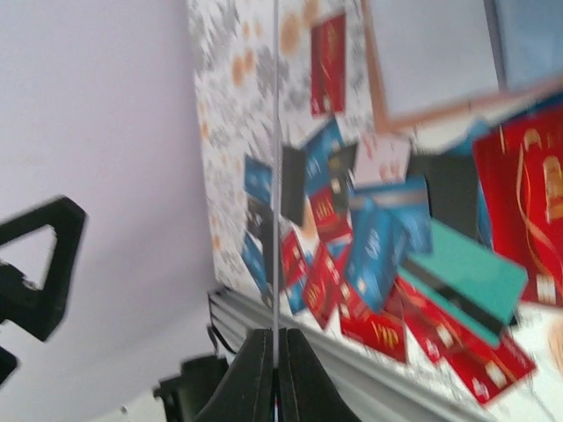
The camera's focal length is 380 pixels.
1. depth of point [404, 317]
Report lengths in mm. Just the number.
290
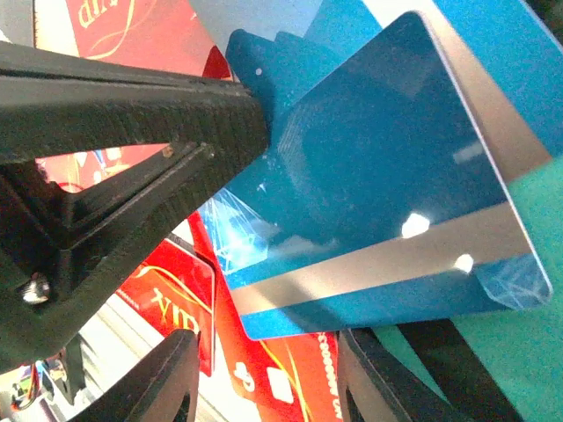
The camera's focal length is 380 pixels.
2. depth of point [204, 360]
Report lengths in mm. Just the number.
151
